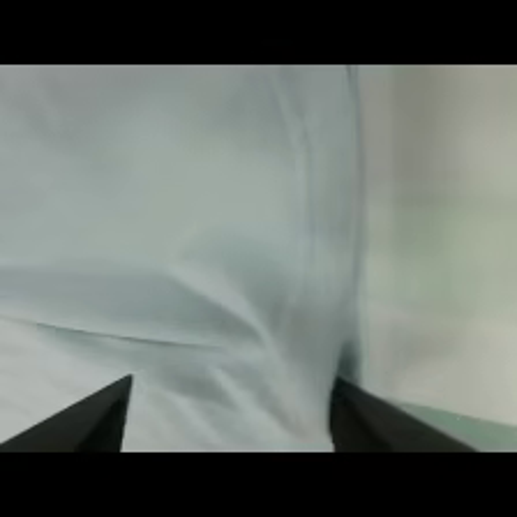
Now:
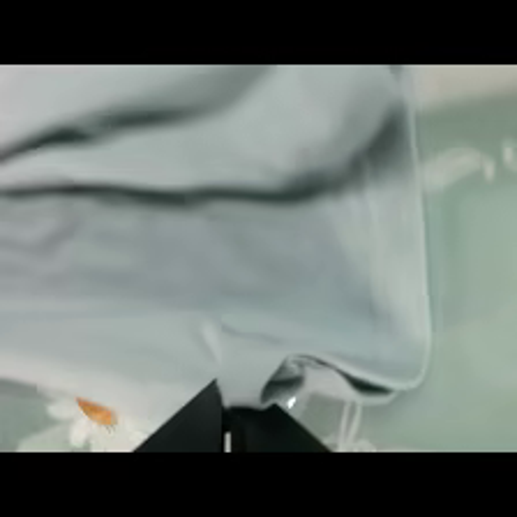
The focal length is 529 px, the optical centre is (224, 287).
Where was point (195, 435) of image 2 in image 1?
on the gripper
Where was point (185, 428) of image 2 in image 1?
on the gripper
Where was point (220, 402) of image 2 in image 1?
on the gripper
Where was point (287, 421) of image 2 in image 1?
on the gripper
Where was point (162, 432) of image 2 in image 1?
on the gripper
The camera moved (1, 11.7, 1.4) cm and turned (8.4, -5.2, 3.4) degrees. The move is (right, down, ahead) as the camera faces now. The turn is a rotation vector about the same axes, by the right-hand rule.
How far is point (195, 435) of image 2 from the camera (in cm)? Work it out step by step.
In image 1: it moves with the camera, so can't triangulate
Depth by eye ≈ 14.0 cm
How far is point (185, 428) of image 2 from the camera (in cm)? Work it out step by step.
In image 1: it moves with the camera, so can't triangulate
Depth by eye ≈ 14.4 cm
